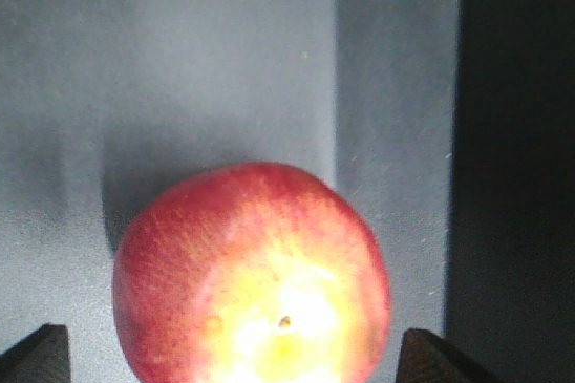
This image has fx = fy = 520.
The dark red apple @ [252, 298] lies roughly 1.6 centimeters from the fingertips.
